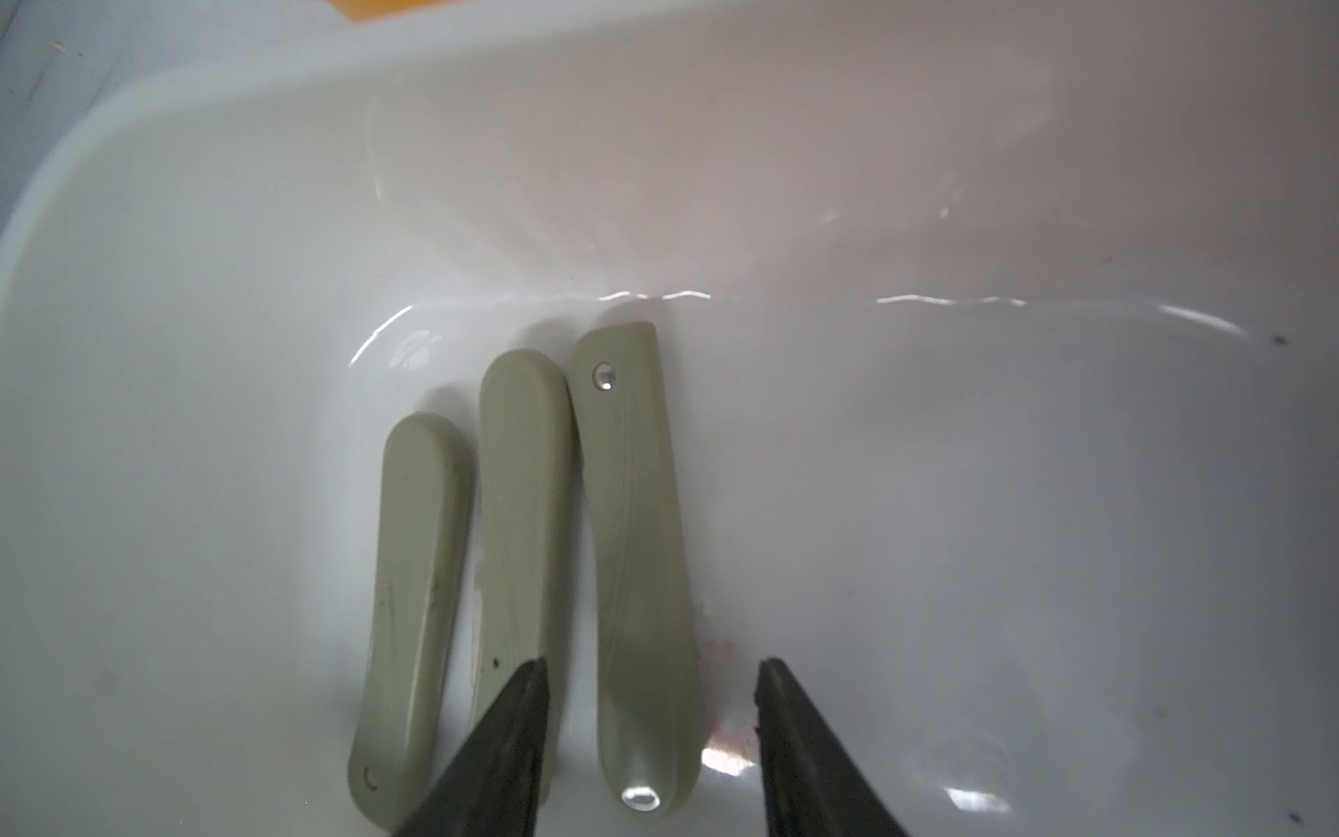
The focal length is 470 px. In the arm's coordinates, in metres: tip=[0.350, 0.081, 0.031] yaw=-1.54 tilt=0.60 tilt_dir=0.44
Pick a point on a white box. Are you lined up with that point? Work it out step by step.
White box: pixel (217, 217)
Spot straight below the gripper: (657, 681)
Gap right in the image ~ -0.070 m
Gap up in the image ~ 0.082 m
Image right, in the arm's axes = (cos(yaw), sin(yaw)) = (cos(-1.54), sin(-1.54)) = (0.031, -1.000)
Image up, in the arm's axes = (-sin(yaw), cos(yaw)) = (1.000, 0.031)
Move = gap right * image right + gap up * image up = -0.070 * (0.031, -1.000) + 0.082 * (1.000, 0.031) = (0.080, 0.073) m
Target = tip + move = (0.350, 0.081) + (0.080, 0.073) = (0.430, 0.154) m
Length of the move = sqrt(0.080**2 + 0.073**2) = 0.108 m
Lined up (within 0.02 m)? 0.108 >= 0.02, so no
